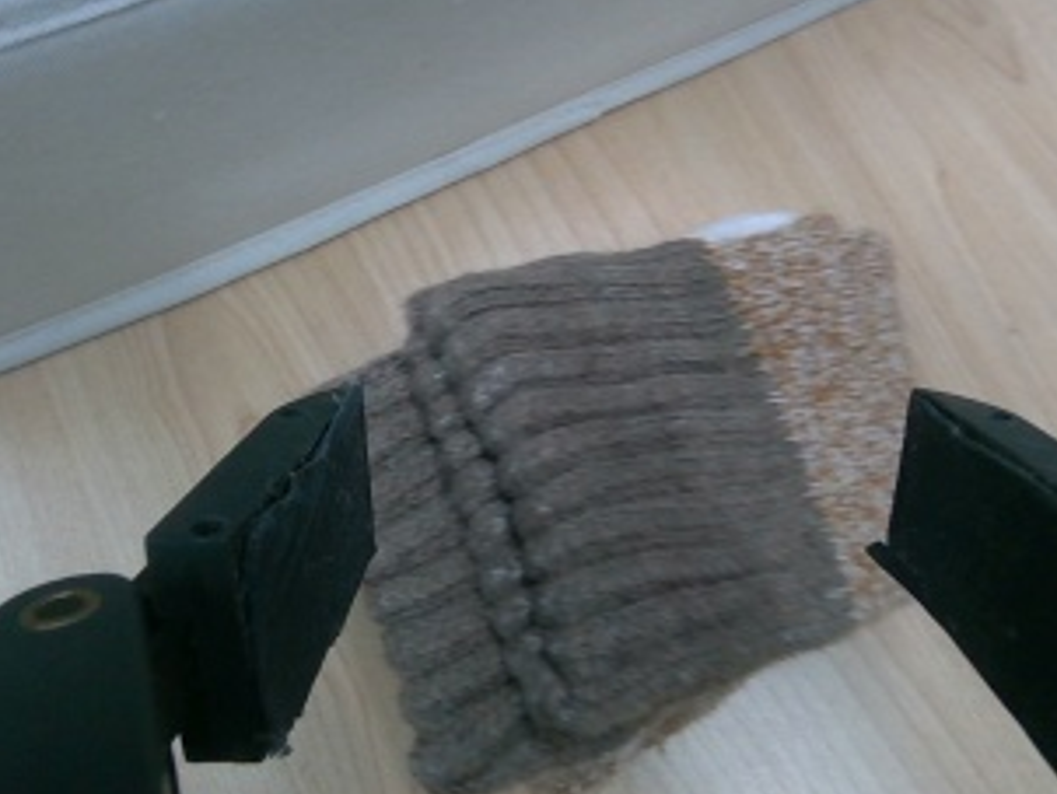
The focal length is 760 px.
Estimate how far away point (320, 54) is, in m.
0.162
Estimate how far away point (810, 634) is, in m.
0.142
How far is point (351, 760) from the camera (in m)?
0.184
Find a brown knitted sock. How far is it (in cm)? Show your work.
Pixel: (635, 403)
Edges: (605, 258), (674, 721)
Span in pixels = sqrt((674 - 605)^2 + (721 - 258)^2) = 468 px
Real span ≈ 8.8 cm
Depth = focal length * real span / span in pixels = 760 * 8.8 / 468 = 14.3 cm
